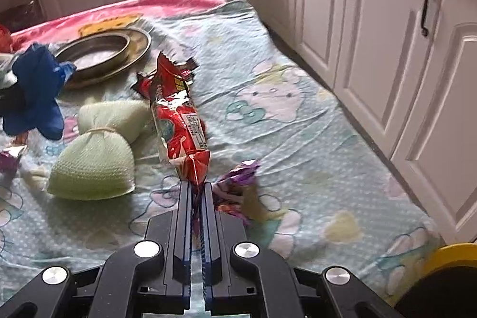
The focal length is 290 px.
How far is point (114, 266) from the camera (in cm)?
7.1
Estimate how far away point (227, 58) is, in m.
0.43
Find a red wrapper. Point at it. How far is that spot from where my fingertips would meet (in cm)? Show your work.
Where the fingertips would meet: pixel (197, 200), depth ≈ 12.9 cm
Red wrapper: pixel (179, 127), depth ≈ 14.7 cm
Ahead = object depth - fingertip depth = 14.7 - 12.9 = 1.8 cm
Right of the fingertips ≈ -0.9 cm
Down from the fingertips ≈ -3.2 cm
Distance = √(ahead² + right² + down²) = √(1.8² + (-0.9)² + (-3.2)²) = 3.8 cm
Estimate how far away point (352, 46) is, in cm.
90.1
